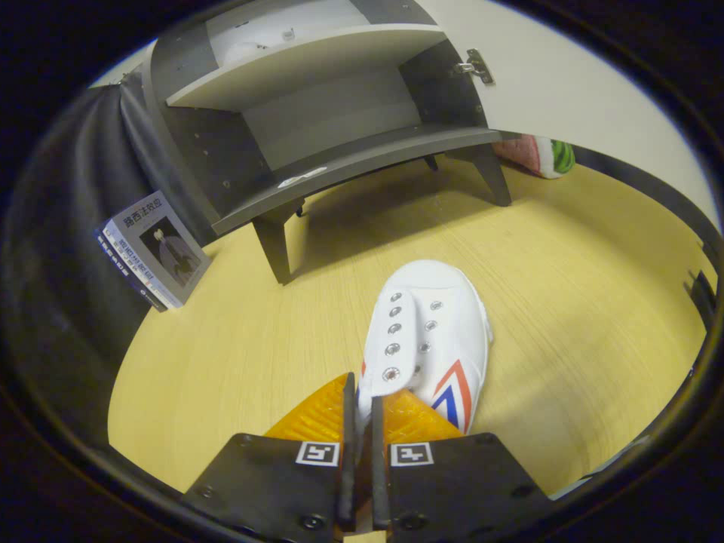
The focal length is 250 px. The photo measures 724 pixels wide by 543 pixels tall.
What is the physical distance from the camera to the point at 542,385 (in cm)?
12.2

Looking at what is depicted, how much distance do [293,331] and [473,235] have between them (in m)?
0.242

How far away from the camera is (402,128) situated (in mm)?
414

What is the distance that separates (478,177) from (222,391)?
539mm

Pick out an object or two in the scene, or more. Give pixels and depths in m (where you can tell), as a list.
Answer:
- grey shoe cabinet (332,129): 0.425 m
- white canvas shoe (432,332)
- yellow wooden tabletop (581,317)
- book (154,248)

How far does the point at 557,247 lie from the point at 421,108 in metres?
0.406

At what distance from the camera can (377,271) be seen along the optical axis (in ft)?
0.917

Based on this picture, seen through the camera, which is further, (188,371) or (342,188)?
(342,188)

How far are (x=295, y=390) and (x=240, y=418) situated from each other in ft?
0.244

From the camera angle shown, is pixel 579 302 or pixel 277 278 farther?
pixel 277 278

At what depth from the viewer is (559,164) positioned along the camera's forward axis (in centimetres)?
30.4

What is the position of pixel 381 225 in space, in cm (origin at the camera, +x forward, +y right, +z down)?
(35.3, 2.8, -7.6)

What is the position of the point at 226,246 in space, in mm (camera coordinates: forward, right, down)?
(542, -332, -72)

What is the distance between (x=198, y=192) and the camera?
0.205 meters

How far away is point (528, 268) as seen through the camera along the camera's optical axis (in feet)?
0.688

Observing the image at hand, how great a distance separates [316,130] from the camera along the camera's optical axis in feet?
1.381

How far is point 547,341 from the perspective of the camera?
0.480ft
